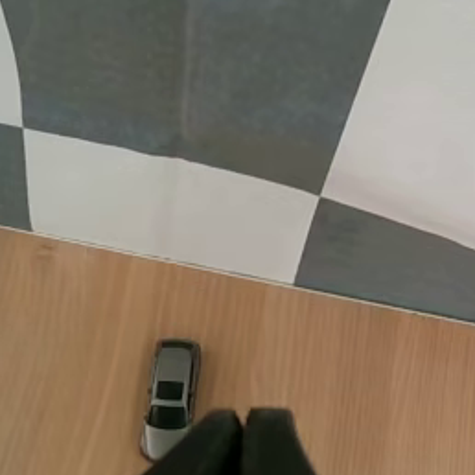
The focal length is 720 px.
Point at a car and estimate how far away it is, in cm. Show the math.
Location: (179, 358)
Endpoints: (149, 397), (195, 404)
Size in pixels = √((195 − 149)² + (404 − 397)²) = 47 px
Real size ≈ 2.4 cm
Depth = focal length × real size / size in pixels = 720 × 2.4 / 47 = 36.8 cm
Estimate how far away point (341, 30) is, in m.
0.279
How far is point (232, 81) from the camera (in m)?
0.316
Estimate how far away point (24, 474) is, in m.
0.370
